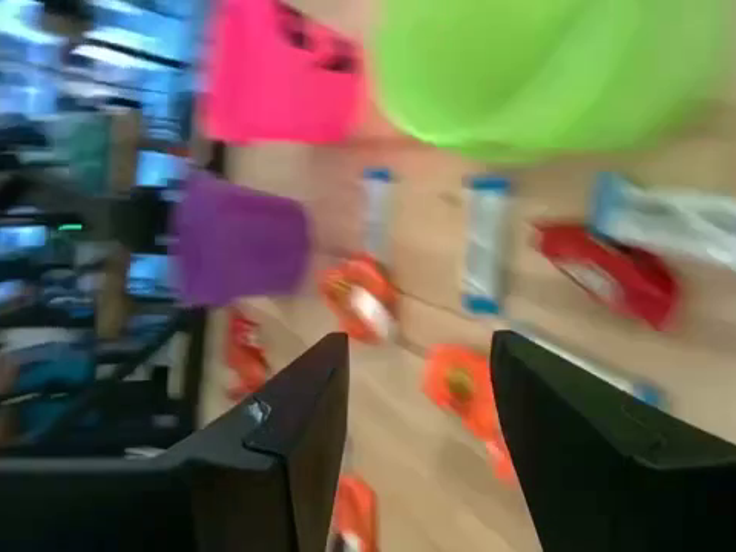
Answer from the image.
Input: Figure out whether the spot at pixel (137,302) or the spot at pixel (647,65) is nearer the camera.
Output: the spot at pixel (647,65)
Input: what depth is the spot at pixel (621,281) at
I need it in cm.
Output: 24.5 cm
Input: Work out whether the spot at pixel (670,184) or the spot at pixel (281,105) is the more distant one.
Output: the spot at pixel (281,105)
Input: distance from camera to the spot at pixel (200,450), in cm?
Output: 5.9 cm
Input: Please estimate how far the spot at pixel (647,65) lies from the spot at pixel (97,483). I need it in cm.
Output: 22.3 cm
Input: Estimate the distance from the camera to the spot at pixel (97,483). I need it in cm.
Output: 3.4 cm
